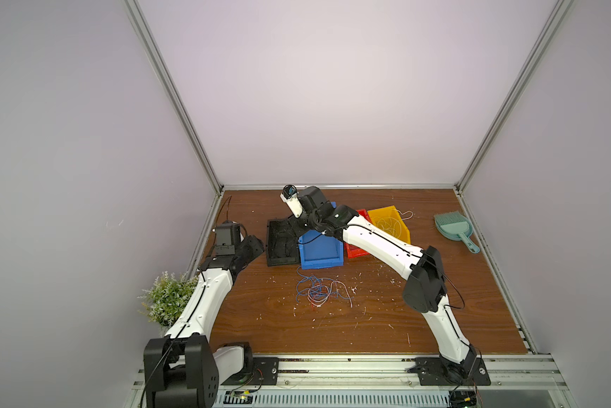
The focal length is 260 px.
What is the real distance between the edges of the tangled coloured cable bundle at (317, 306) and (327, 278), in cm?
10.2
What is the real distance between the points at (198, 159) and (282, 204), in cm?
56.9
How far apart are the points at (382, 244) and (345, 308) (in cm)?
39.0
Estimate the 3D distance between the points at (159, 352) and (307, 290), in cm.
53.7
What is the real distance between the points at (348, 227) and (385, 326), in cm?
43.3
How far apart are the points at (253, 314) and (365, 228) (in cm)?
53.1
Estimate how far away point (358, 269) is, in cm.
97.0
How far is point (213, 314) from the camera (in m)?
0.501
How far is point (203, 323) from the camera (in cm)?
45.5
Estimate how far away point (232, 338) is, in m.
0.838
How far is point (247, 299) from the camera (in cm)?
89.9
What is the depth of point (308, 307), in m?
0.876
